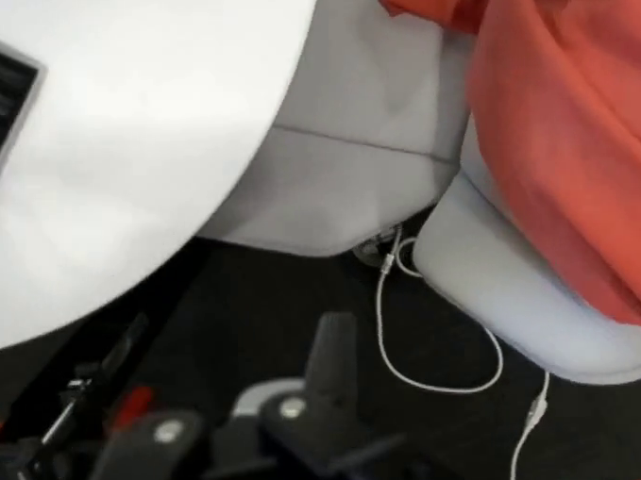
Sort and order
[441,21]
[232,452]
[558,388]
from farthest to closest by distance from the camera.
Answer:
[558,388] > [441,21] > [232,452]

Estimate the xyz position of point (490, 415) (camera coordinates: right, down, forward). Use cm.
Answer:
(41.6, 43.1, 164.8)

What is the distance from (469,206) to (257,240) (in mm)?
250

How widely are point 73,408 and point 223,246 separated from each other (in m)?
0.943

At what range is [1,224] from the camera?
63.9cm

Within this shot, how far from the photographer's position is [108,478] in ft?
0.330

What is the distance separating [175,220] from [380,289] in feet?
3.198

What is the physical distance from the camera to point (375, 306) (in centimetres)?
159.5

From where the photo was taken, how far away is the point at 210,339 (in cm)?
167.9

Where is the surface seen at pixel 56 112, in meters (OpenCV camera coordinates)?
(-0.212, -0.103, 0.598)

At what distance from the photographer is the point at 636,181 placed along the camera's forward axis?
441 mm

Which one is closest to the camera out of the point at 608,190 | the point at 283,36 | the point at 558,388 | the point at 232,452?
the point at 232,452

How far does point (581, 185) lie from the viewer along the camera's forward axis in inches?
18.82

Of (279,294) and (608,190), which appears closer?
(608,190)

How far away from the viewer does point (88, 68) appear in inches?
22.88

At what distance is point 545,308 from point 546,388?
3.651 ft

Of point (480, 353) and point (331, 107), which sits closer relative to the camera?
point (331, 107)

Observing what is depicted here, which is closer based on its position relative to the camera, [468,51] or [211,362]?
[468,51]

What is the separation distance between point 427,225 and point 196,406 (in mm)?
1139

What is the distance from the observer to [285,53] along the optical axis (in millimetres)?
558

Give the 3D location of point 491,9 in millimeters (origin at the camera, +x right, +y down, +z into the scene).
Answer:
(163, -220, 652)

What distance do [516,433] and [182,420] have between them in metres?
1.686

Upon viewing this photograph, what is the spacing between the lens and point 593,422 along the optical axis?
5.302ft
